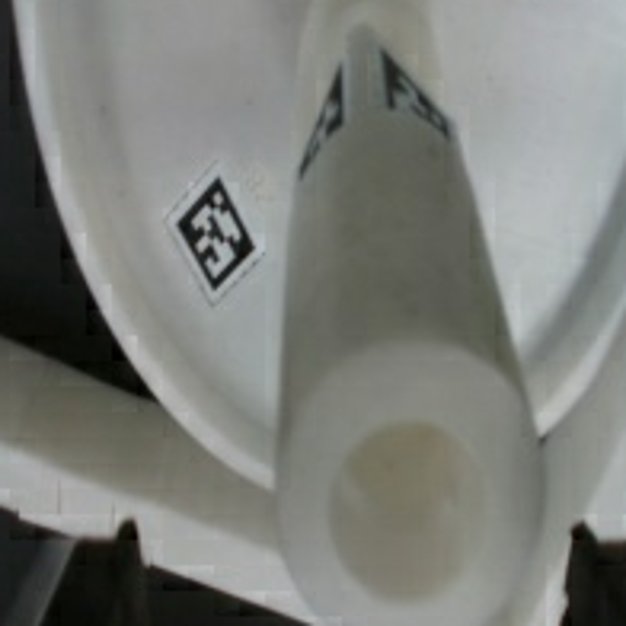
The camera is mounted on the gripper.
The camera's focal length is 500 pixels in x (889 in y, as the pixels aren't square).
Out of the surface at (x=23, y=602) and the surface at (x=231, y=122), which one is the farther away? Tell me briefly.
Answer:
That would be the surface at (x=23, y=602).
Out of the surface at (x=352, y=531) and the surface at (x=199, y=419), which one is the farther away? Tell me briefly.
Answer:
That would be the surface at (x=199, y=419).
Out of the surface at (x=343, y=586) and the surface at (x=106, y=295), which one is the farther away? Tell me briefly.
Answer:
That would be the surface at (x=106, y=295).
Guess how far the surface at (x=413, y=592) is from the lens. Tell me briefly.
Answer:
About 9.1cm.
